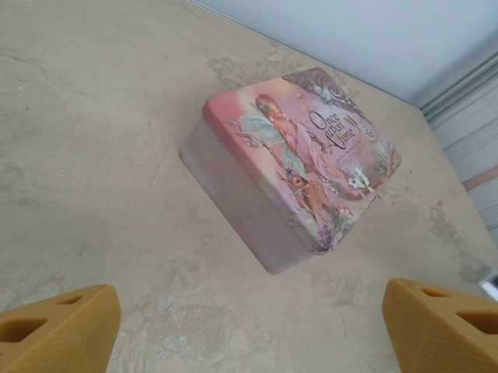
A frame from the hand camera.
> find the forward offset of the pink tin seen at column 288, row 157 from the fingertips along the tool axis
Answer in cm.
20.7 cm
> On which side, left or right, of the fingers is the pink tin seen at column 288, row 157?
right
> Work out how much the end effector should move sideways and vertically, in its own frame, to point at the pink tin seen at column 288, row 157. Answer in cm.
right 3.5 cm; down 3.2 cm
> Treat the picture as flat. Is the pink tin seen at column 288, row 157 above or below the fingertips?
above
